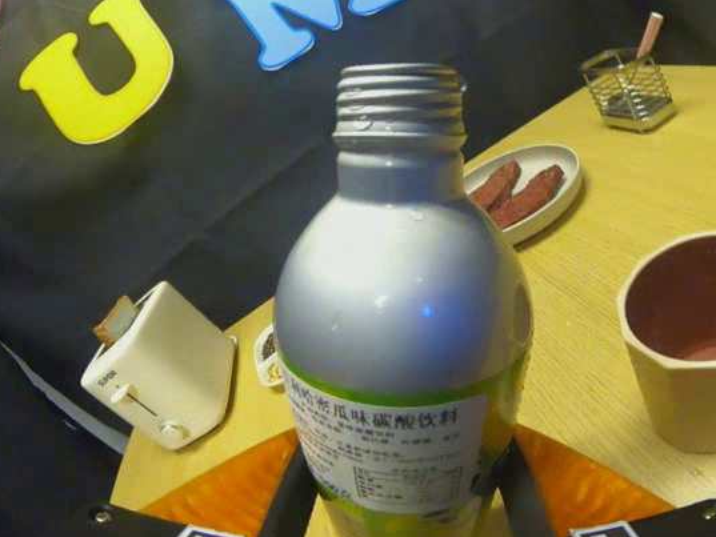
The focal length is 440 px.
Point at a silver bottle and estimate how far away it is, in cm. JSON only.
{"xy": [403, 296], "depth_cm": 8.2}
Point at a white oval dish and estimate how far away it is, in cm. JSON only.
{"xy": [527, 189], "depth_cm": 45.4}
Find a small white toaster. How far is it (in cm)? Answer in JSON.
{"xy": [160, 365], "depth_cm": 39.9}
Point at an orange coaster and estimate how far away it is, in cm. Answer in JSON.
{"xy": [596, 489], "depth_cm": 9.2}
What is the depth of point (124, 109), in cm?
59.4
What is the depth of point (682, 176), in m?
0.362
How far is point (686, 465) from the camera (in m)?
0.170
